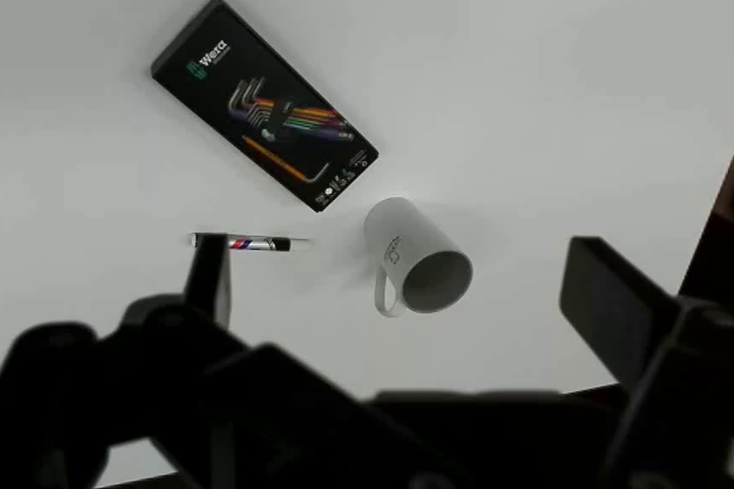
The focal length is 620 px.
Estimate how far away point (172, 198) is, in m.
0.679
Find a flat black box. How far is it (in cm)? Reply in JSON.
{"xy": [264, 102], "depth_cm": 61.7}
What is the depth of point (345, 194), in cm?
73.4
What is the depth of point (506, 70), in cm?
71.3
